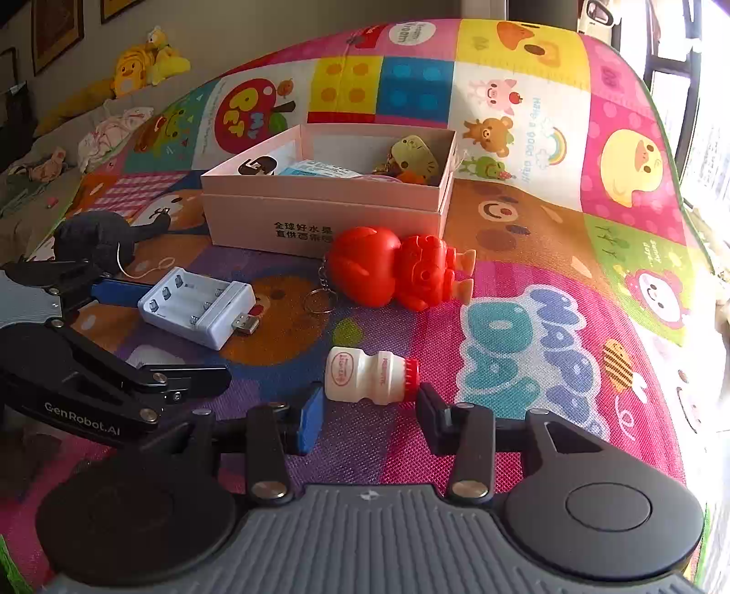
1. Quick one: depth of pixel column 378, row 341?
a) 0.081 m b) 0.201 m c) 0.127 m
b) 0.201 m
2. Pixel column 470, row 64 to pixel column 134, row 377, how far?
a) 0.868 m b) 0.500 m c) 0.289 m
b) 0.500 m
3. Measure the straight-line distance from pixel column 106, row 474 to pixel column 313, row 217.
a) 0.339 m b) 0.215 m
b) 0.215 m
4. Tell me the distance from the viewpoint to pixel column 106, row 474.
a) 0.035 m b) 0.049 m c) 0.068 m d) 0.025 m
b) 0.049 m
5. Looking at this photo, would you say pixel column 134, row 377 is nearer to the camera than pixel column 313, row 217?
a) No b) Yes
b) Yes
